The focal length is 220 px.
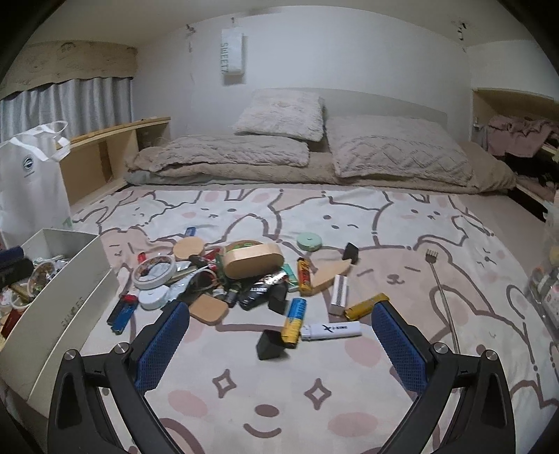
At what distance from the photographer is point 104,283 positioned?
27.3cm

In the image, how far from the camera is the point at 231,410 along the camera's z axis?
16.3 cm

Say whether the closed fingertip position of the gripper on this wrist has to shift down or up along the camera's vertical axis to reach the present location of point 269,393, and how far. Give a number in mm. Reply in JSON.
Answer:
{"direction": "down", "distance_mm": 123}

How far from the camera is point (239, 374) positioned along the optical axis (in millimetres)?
202

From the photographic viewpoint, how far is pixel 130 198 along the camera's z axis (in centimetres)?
66.9

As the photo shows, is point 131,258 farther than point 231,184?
No

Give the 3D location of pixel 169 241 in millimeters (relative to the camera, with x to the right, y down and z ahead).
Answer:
(-261, 3, 457)

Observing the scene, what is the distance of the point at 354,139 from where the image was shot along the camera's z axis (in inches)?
30.36

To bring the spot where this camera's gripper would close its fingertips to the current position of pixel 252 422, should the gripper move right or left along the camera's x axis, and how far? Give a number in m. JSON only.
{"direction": "left", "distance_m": 0.030}

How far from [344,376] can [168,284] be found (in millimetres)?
303

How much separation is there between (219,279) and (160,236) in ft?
0.875

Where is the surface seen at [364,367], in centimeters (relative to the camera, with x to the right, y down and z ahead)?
(9.4, 14.3, 20.0)

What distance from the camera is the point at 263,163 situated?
2.535ft

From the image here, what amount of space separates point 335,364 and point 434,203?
63.1 centimetres

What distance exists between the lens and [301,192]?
0.642 m

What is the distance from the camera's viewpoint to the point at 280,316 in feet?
0.914

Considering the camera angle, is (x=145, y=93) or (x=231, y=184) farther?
(x=145, y=93)

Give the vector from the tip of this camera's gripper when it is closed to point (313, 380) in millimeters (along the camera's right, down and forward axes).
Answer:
(33, 114, 64)

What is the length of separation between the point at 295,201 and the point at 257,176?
0.248m

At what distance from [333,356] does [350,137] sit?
0.838 metres

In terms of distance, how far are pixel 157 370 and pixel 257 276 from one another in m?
0.259

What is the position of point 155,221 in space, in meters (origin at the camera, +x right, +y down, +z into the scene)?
(-0.357, -0.054, 0.535)

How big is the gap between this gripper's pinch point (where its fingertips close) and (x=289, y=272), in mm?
222

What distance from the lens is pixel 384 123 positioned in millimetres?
805

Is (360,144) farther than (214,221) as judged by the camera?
Yes

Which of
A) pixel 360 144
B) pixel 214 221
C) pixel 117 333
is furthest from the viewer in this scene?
pixel 360 144

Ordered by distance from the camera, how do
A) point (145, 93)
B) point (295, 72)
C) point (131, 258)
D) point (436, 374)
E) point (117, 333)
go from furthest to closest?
point (145, 93), point (295, 72), point (131, 258), point (117, 333), point (436, 374)
